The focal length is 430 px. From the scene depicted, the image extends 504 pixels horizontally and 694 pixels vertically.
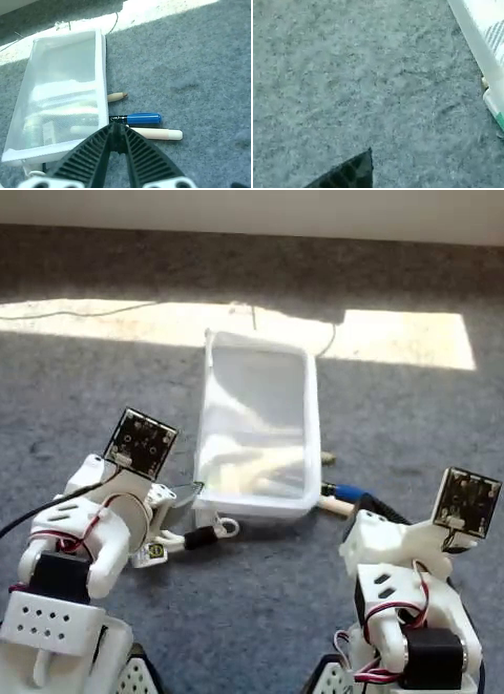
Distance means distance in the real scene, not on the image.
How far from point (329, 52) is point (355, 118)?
0.146ft

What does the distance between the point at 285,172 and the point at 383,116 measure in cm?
5.8

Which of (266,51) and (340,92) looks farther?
(266,51)

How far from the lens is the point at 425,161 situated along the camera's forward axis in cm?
20.4

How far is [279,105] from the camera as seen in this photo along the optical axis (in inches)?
9.49

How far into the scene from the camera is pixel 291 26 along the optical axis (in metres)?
0.261

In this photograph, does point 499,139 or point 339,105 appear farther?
point 339,105

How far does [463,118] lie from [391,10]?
0.078 metres

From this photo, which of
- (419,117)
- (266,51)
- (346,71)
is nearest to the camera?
(419,117)

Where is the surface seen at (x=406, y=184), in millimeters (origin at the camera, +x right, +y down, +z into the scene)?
(13, 42, 202)

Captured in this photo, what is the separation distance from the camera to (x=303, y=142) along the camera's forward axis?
0.227 meters

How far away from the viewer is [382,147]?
0.213 meters

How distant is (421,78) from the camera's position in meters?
0.222

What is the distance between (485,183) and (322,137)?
0.279 feet

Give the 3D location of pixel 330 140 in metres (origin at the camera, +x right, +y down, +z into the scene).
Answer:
(-0.025, 0.024, 0.223)

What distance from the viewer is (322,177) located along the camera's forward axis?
11.9cm

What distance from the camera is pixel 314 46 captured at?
25.0 cm

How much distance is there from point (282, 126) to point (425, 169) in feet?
0.271

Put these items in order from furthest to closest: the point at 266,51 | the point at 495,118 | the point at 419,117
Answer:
the point at 266,51 > the point at 419,117 > the point at 495,118

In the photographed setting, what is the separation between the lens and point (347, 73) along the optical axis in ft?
0.775

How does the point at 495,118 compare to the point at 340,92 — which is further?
the point at 340,92

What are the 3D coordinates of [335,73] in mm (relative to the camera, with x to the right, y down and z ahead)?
(-24, -11, 239)
